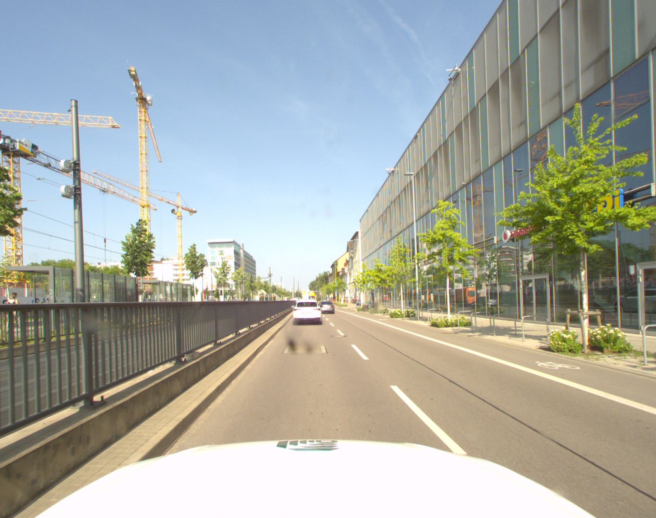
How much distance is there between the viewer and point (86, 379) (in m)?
3.37

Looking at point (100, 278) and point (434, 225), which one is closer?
point (100, 278)

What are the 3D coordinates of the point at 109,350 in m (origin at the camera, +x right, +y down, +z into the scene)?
(-2.36, 0.97, 3.79)

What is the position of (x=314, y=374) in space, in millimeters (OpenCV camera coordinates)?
(-299, 2313, 7354)

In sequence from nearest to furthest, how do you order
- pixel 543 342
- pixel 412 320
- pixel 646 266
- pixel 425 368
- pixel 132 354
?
pixel 132 354
pixel 425 368
pixel 543 342
pixel 646 266
pixel 412 320

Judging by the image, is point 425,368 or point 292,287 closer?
point 425,368

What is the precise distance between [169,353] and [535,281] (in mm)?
18687

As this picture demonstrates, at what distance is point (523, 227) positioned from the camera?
12.7 metres

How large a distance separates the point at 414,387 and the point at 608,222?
795cm

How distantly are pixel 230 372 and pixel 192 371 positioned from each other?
40.3 inches

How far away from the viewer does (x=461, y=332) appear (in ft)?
54.6

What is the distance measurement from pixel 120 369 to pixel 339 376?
422cm

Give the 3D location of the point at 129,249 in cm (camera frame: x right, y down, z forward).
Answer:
(-1043, -50, 1891)

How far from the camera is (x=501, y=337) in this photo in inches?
547

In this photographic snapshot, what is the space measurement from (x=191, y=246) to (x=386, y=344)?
22.4 meters

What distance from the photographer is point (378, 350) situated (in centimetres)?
1082

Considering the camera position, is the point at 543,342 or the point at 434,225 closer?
the point at 543,342

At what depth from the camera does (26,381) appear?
2.62 meters

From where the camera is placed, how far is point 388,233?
5207 centimetres

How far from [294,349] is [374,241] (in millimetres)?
52820

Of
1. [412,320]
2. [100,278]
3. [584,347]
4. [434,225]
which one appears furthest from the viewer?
[412,320]

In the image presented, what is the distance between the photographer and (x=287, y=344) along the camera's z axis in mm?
12301

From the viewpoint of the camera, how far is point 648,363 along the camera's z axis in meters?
8.32
